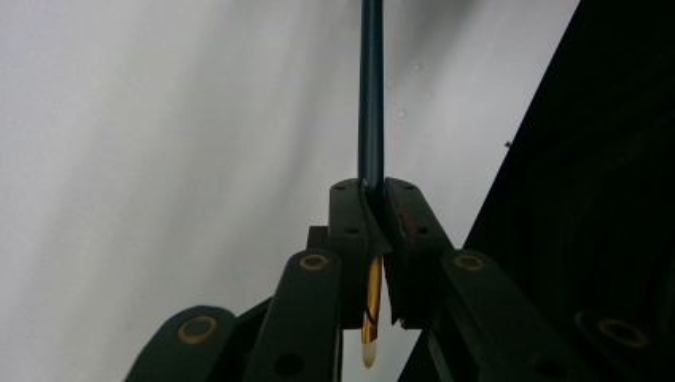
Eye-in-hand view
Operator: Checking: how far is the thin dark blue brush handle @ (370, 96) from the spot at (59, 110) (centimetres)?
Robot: 14.6 centimetres.
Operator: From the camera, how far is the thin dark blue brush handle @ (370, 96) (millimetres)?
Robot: 90 millimetres.
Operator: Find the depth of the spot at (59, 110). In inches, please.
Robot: 6.0 inches.
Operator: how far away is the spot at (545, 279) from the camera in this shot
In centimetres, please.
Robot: 26.0 centimetres.
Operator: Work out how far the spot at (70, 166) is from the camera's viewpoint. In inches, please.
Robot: 6.1 inches.
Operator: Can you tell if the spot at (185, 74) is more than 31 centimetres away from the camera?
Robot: No.
